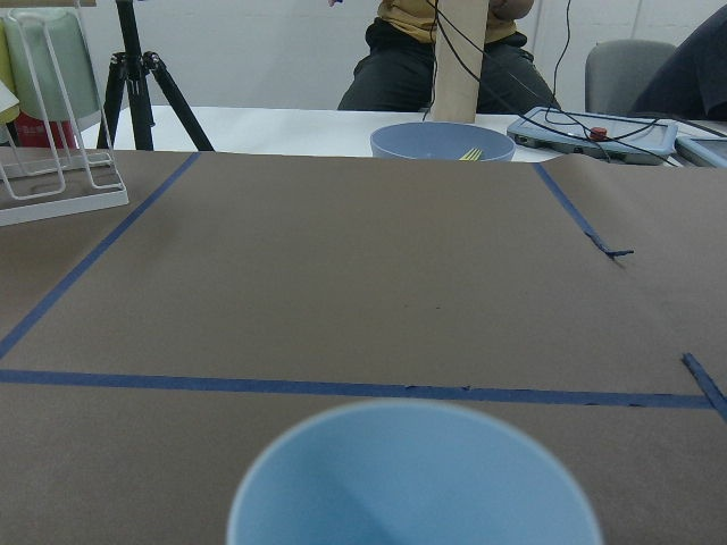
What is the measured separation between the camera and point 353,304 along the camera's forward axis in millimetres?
357

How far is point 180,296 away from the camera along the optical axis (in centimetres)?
36.0

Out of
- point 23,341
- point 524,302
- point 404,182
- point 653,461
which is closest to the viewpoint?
point 653,461

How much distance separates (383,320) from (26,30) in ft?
1.247

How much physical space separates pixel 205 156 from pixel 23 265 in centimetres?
27.2

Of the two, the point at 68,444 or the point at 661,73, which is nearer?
the point at 68,444

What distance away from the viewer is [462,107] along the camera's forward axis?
116.3 cm

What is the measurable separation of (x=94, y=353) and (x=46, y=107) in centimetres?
28.2

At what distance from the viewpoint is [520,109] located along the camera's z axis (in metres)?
1.369

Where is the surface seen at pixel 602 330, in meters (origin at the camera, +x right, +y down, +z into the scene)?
(0.152, 0.035, 0.337)

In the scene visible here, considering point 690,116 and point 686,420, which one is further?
point 690,116

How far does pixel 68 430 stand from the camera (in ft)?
0.841

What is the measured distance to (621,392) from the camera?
289 millimetres

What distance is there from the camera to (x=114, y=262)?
398 millimetres

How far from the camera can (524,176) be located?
1.910ft

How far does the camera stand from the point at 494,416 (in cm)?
27.0

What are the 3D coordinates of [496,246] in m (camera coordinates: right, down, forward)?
(0.109, -0.023, 0.434)

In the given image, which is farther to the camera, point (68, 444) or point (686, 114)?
point (686, 114)

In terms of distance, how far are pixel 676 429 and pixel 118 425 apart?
27.9 cm

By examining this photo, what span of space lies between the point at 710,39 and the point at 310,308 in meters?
1.336

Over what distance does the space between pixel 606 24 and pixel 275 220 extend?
2.373 metres

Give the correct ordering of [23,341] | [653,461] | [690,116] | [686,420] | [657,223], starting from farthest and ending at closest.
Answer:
[690,116] → [657,223] → [23,341] → [686,420] → [653,461]

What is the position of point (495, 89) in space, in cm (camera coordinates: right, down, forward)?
(34.8, -49.3, 139.8)
